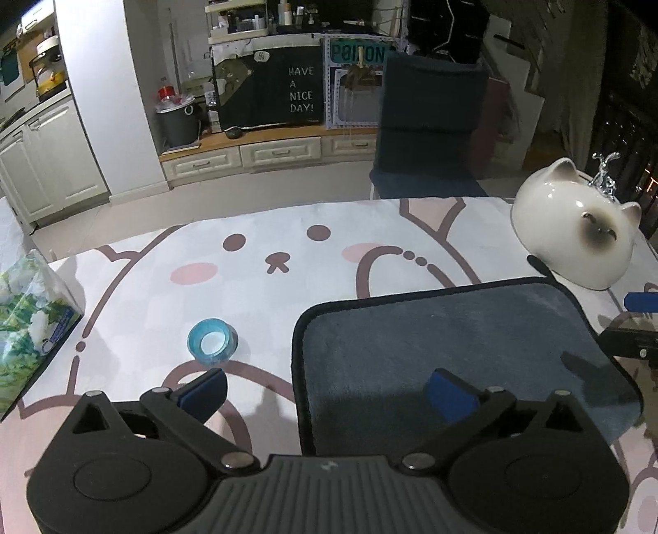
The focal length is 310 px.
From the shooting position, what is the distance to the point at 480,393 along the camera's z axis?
0.10 meters

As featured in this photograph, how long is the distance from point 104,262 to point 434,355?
36.9 cm

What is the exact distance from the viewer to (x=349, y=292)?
27.2 centimetres

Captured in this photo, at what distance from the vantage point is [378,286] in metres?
0.28

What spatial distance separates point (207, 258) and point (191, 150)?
166.8 centimetres

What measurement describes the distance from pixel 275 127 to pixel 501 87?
1394mm

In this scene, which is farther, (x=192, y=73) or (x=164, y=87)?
(x=192, y=73)

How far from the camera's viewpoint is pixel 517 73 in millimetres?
1310

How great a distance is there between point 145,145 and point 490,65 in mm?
2162

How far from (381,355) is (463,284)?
121 millimetres

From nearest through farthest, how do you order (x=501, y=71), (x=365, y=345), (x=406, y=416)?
(x=406, y=416)
(x=365, y=345)
(x=501, y=71)

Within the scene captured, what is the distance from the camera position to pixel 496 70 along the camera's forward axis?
4.276 ft

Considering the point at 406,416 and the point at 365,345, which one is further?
the point at 365,345

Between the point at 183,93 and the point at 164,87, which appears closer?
the point at 164,87

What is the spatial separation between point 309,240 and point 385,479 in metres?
0.28

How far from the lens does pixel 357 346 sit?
0.23 m

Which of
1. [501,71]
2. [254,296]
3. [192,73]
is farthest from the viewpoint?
[192,73]

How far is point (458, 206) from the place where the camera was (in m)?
0.35

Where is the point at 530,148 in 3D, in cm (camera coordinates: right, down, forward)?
(163.9, -122.6, 186.4)

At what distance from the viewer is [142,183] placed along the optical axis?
162.3 cm

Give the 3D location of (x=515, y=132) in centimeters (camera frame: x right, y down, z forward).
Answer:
(137.2, -123.6, 169.8)

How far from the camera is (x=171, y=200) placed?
1639mm

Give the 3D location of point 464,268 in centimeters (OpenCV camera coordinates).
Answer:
(13.9, -3.3, 29.1)
